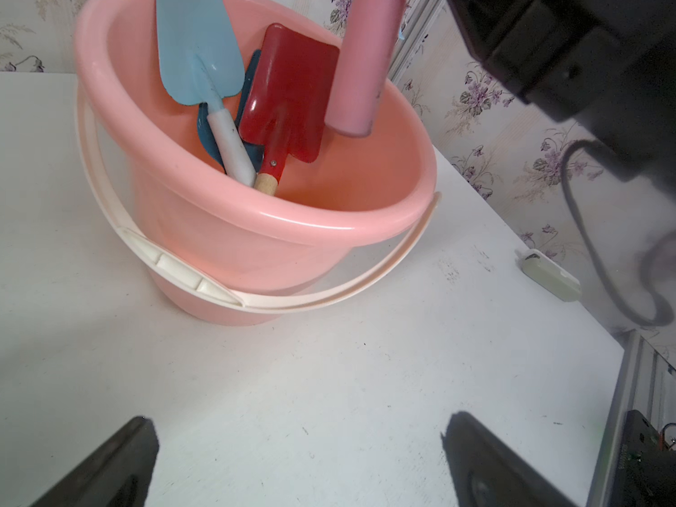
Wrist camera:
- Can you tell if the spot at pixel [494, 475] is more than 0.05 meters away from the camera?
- Yes.
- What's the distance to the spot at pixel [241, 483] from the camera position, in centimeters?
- Around 21.3 centimeters.
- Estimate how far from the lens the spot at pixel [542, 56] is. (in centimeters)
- Around 10.1 centimeters.
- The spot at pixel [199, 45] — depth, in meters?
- Around 0.204 meters.
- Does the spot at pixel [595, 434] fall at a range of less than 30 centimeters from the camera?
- No.
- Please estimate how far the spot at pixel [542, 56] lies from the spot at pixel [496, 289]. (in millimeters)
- Around 460 millimeters.
